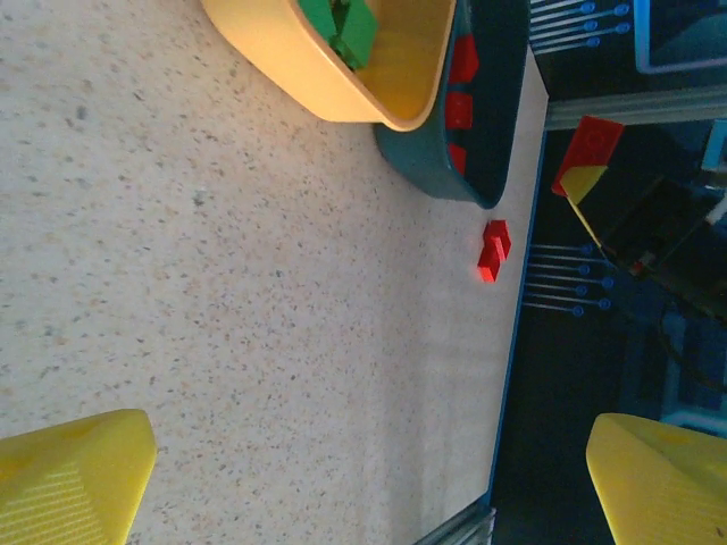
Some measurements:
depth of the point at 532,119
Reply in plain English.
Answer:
It's roughly 728 mm from the lens.
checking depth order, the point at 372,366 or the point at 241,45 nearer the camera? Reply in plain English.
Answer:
The point at 241,45 is in front.
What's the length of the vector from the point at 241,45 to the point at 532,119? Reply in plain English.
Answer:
Around 625 mm, point to point.
